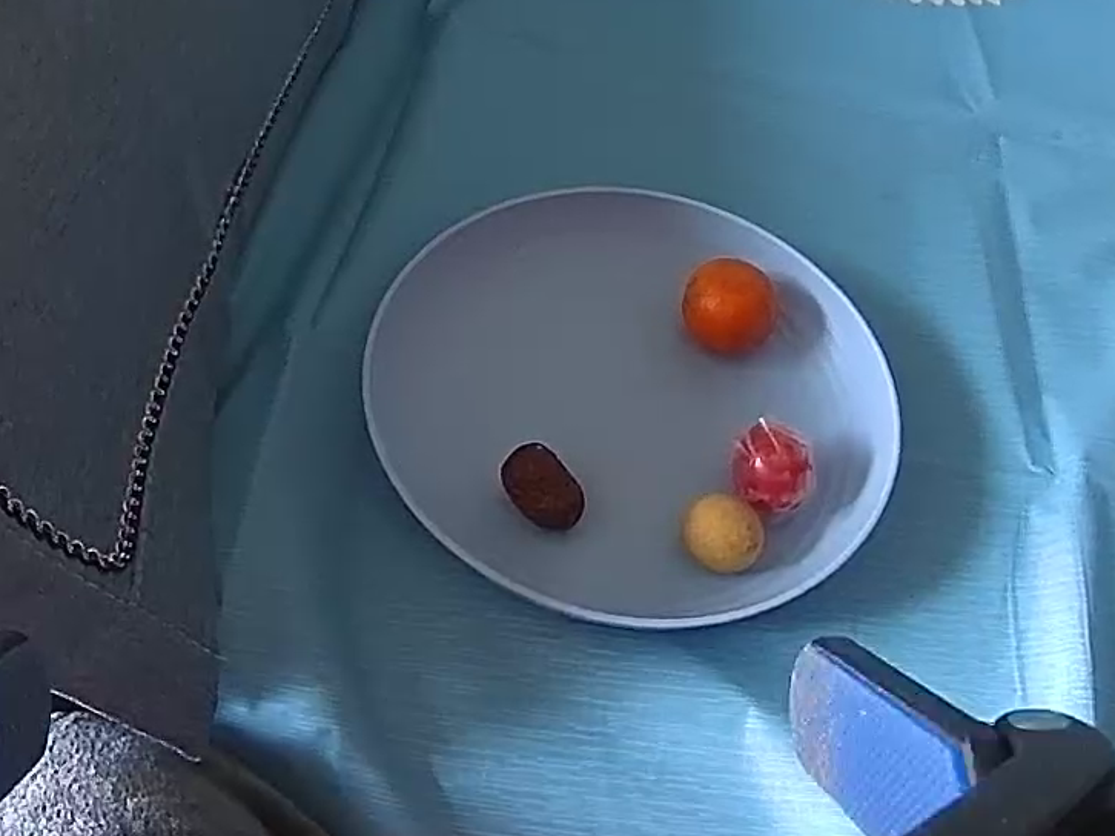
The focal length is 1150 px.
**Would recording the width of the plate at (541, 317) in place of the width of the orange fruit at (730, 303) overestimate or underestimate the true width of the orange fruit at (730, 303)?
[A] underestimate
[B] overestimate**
[B]

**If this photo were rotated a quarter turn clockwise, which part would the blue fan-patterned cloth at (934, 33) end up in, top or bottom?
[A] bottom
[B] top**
[A]

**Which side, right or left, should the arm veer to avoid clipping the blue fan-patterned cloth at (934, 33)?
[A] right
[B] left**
[B]

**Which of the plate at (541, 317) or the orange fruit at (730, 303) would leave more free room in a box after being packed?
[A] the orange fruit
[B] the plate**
[A]

